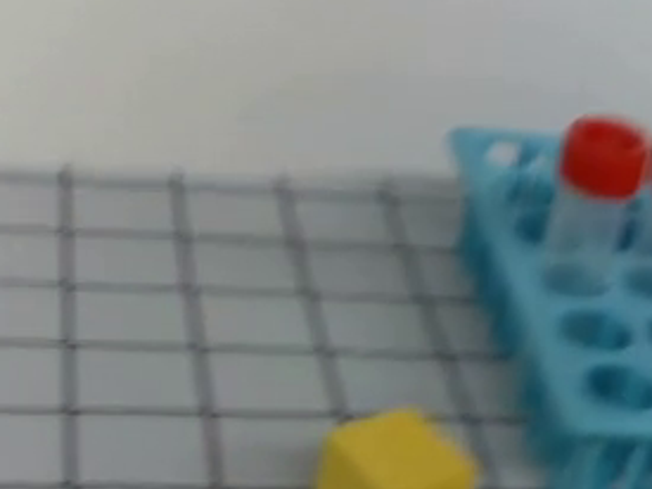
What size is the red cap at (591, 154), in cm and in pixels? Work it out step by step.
Physical size ≈ 2.9 cm
Edges: (561, 149), (643, 165)
Apparent size = √((643 - 561)² + (165 - 149)²) = 84 px
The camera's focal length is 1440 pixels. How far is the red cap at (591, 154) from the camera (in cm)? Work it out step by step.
Distance = focal length × physical size / apparent size = 1440 × 2.9 / 84 = 49.7 cm
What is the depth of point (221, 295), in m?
0.611
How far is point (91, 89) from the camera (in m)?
0.665
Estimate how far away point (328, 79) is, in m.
0.680
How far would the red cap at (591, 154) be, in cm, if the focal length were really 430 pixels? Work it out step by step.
Distance = focal length × physical size / apparent size = 430 × 2.9 / 84 = 14.8 cm
